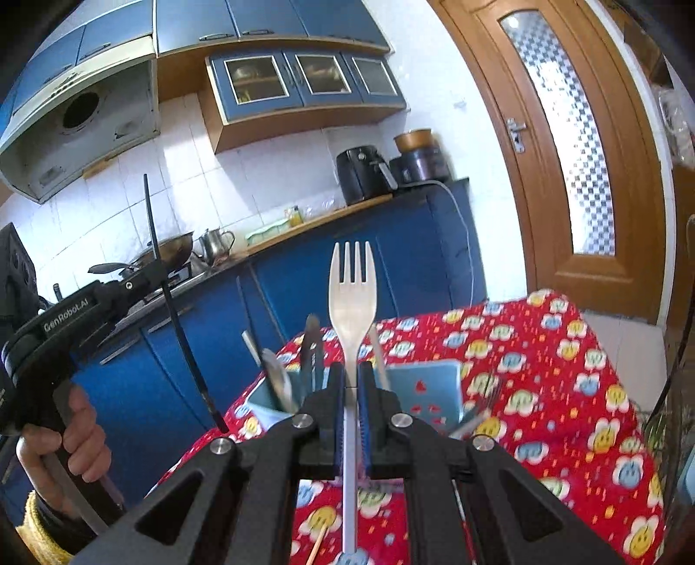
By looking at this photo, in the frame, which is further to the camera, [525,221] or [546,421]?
[525,221]

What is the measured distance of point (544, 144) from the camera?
0.837 meters

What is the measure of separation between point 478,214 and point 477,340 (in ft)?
4.164

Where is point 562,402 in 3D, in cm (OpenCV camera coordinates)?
(22.6, 10.6, 19.9)

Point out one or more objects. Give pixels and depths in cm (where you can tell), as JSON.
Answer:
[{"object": "thin wooden stick", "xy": [317, 543]}, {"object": "light blue holder", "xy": [434, 387], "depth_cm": 21.0}, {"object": "red cartoon-print cloth", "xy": [542, 391], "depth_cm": 22.6}, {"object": "white plastic fork", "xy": [351, 296], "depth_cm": 14.2}, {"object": "knife", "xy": [312, 348], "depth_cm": 21.4}]

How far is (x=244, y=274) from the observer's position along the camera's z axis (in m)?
0.735

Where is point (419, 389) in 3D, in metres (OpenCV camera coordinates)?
(0.061, 0.075, 0.217)

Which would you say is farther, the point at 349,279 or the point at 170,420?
the point at 170,420

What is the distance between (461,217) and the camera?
1299 millimetres

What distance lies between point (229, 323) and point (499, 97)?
154.4cm

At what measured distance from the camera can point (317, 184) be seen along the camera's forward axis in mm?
1361

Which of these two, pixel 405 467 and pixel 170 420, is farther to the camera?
pixel 170 420

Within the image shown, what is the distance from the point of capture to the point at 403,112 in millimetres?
1338

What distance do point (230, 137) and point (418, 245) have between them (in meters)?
0.981

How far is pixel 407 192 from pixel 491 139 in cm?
61.8

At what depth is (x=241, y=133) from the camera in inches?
37.29

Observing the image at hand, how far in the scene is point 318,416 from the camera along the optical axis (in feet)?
0.280

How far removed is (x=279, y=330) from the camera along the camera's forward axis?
815mm
